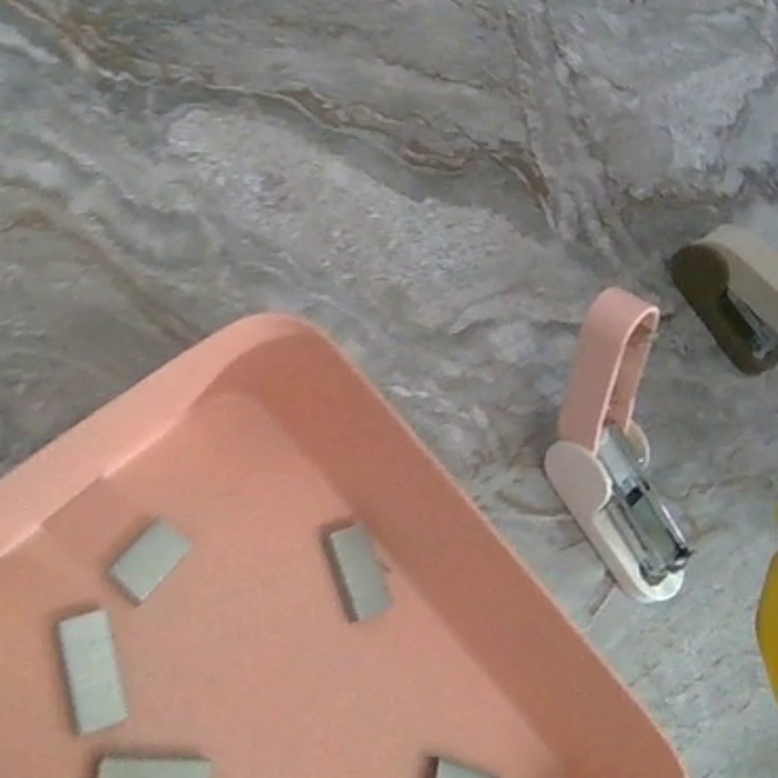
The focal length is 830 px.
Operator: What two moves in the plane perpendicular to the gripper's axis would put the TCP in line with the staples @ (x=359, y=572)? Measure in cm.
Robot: 0.2 cm left, then 10.9 cm down
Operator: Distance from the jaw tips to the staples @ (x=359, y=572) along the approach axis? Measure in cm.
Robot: around 11.4 cm
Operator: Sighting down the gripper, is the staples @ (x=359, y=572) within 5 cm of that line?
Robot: no
